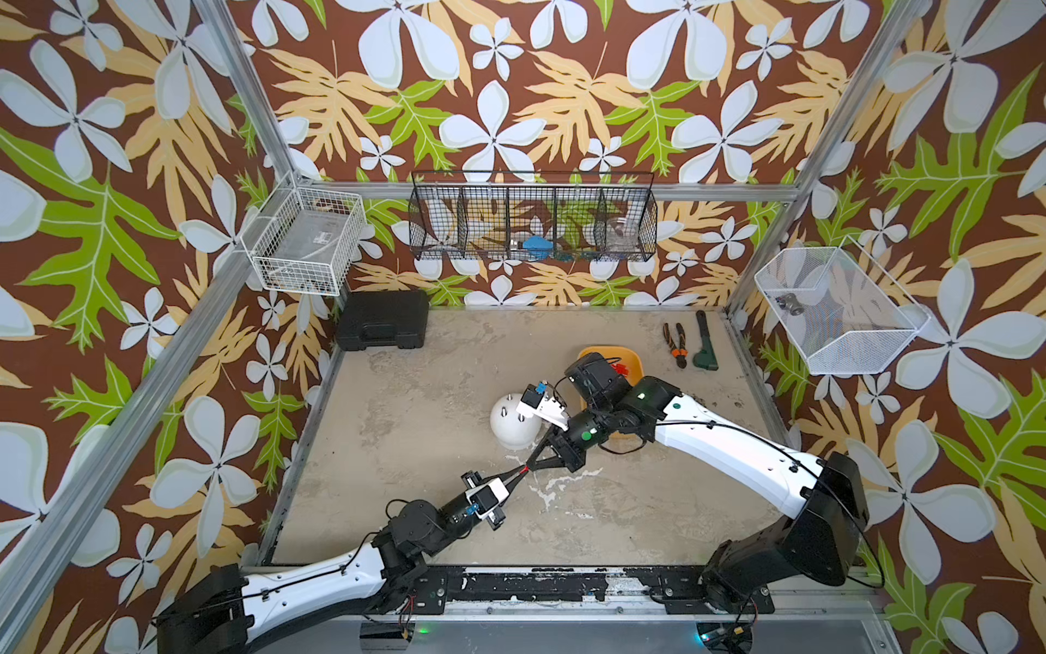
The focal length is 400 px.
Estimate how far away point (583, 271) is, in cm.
116.2
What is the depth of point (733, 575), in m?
0.621
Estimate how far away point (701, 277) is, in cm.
117.6
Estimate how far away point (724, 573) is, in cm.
63.4
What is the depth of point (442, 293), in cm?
123.3
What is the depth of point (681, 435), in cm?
51.4
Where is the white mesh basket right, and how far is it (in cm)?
(809, 289), 91.6 cm
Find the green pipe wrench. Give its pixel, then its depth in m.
(706, 358), 1.102 m
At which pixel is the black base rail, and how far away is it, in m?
(677, 590), 0.740 m
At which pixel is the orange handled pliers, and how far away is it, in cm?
(680, 353), 111.0 cm
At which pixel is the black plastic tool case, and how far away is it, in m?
(387, 319), 1.206 m
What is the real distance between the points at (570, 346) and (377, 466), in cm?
58.8
